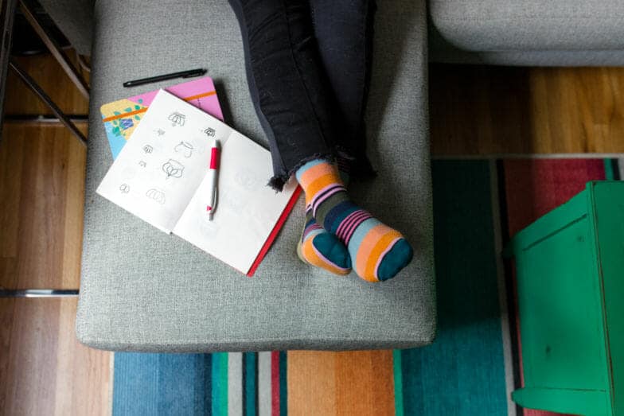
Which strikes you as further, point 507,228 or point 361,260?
point 507,228

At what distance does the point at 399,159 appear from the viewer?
0.91 meters

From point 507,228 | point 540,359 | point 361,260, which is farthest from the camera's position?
point 507,228

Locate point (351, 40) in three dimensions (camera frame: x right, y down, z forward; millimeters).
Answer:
(70, -297, 900)

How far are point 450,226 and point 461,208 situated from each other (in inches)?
2.1

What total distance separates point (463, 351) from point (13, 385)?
1.07m

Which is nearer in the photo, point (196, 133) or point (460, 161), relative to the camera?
point (196, 133)

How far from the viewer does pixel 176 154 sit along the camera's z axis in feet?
2.94

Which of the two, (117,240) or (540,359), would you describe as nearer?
(117,240)

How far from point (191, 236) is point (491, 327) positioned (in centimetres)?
78

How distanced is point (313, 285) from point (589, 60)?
0.83m

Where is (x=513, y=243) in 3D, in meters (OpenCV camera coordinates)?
(0.47, 0.08, 1.18)

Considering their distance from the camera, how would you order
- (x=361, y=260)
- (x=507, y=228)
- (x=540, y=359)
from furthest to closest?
(x=507, y=228), (x=540, y=359), (x=361, y=260)

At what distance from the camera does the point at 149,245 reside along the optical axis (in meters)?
0.86

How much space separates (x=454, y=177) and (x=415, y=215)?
0.47 meters

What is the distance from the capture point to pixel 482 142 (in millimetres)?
1347

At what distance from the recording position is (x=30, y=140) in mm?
1318

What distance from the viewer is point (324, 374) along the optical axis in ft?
3.95

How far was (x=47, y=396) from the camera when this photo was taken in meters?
1.20

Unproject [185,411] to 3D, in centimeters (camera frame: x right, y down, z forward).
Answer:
(-29, 47, 118)

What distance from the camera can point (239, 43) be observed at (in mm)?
948

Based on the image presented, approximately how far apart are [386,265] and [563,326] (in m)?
0.43

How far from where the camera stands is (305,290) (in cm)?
86
